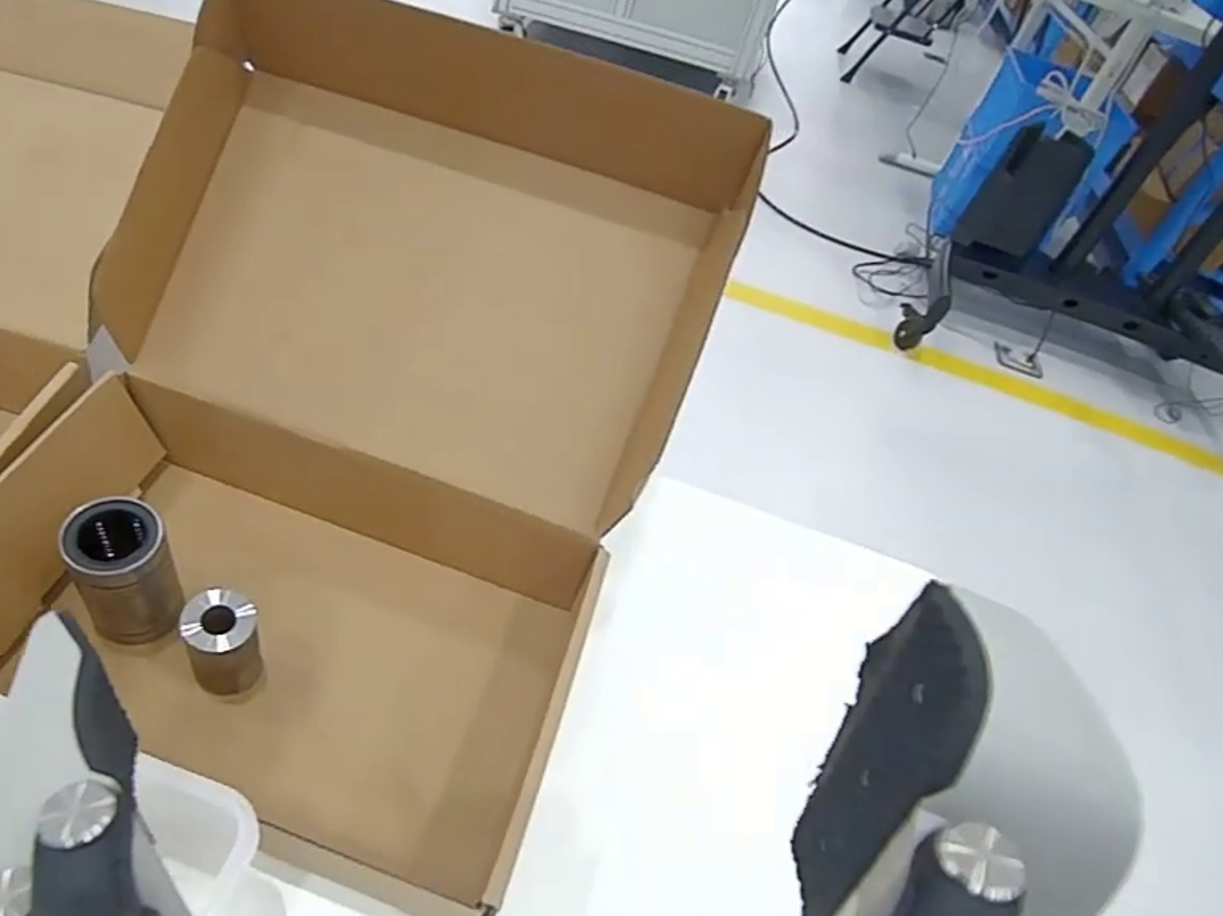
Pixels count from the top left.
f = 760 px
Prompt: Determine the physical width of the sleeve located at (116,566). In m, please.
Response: 0.049 metres.

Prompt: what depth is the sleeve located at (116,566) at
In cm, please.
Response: 37.6 centimetres.

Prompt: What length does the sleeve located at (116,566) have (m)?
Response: 0.084 metres.

